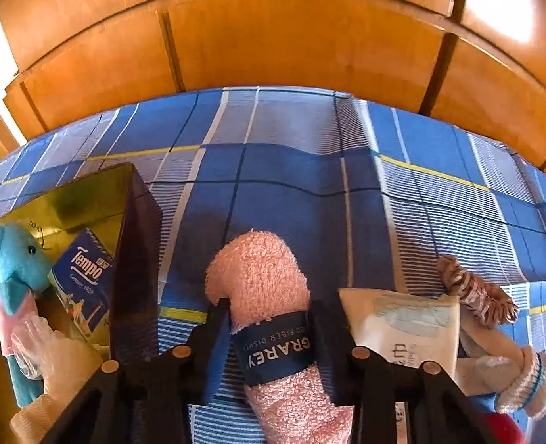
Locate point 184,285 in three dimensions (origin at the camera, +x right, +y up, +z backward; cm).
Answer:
(-5.8, -4.0, -14.8)

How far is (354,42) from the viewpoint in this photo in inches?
9.40

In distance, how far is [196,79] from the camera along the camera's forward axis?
30.4 cm

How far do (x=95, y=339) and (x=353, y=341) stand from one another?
13.8cm

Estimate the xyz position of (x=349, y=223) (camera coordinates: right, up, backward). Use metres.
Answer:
(0.056, 0.000, -0.175)

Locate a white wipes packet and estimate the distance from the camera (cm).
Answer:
(402, 321), 11.0 cm

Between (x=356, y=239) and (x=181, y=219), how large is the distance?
131mm

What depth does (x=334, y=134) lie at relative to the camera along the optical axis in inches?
9.29

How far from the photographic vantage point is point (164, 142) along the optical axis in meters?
0.23

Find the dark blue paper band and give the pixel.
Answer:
(277,350)

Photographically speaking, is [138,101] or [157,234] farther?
[138,101]

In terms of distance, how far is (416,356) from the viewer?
100 millimetres

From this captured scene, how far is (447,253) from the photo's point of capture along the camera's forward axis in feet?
0.53

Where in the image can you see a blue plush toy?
(15,258)

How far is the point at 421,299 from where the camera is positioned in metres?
0.12

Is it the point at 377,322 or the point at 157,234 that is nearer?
the point at 377,322

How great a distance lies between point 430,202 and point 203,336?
21.0 cm

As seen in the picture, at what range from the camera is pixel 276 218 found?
0.18m

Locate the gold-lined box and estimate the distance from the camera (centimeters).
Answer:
(73, 210), 16.4 centimeters

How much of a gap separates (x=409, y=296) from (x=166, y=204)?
188 mm

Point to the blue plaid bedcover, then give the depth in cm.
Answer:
(292, 171), 20.4 cm

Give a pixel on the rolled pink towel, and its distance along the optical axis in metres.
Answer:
(272, 321), 0.101 metres

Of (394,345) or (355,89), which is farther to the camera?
(355,89)
